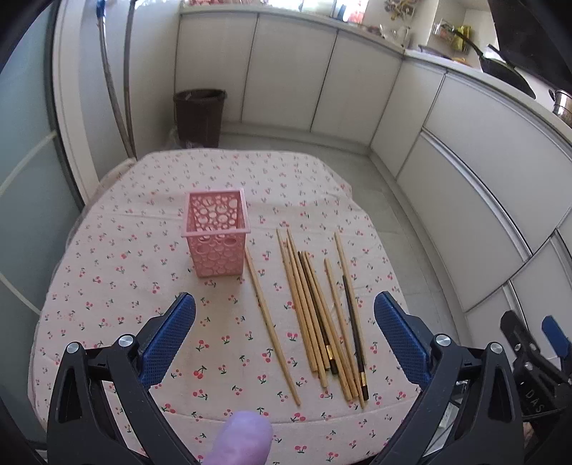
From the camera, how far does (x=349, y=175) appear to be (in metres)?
1.111

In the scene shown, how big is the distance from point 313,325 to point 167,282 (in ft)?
0.699

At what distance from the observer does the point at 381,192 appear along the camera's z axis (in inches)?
42.04

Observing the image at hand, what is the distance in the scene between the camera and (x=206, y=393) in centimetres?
19.2

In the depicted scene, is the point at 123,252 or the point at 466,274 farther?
the point at 466,274

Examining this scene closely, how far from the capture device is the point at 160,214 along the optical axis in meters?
0.354

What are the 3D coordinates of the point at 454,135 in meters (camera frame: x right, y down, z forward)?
(0.648, -0.380, 0.600)

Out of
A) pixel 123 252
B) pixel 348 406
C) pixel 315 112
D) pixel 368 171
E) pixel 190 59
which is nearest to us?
pixel 348 406

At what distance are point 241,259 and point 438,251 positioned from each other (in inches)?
30.51

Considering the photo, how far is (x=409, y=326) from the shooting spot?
7.2 centimetres

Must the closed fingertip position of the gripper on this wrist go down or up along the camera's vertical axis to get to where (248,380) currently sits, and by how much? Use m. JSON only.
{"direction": "down", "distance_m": 0.137}

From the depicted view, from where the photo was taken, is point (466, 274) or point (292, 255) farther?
point (466, 274)

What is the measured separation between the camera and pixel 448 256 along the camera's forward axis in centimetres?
65.3

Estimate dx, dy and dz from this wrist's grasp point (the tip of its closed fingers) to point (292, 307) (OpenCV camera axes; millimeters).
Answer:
(9, 67, 163)

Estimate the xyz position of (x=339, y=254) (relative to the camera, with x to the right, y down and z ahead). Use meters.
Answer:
(0.092, 0.036, 0.376)

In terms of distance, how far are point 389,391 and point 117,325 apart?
38.0cm

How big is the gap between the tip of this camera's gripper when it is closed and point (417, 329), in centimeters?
8.0

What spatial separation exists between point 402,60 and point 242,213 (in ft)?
4.243

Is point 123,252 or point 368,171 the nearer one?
point 123,252

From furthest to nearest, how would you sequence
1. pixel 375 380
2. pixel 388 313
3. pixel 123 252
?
pixel 123 252 → pixel 375 380 → pixel 388 313

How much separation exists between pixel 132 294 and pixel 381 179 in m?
1.260

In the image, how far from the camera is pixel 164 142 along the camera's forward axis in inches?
36.26

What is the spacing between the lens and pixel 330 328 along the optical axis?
27.9cm

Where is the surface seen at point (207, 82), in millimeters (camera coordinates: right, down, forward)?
(-413, -796, 908)

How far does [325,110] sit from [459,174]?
31.40 inches

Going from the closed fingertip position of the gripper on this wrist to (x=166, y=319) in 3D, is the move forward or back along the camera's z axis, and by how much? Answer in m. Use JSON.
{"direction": "back", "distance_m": 0.054}

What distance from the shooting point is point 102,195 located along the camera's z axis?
0.365 m
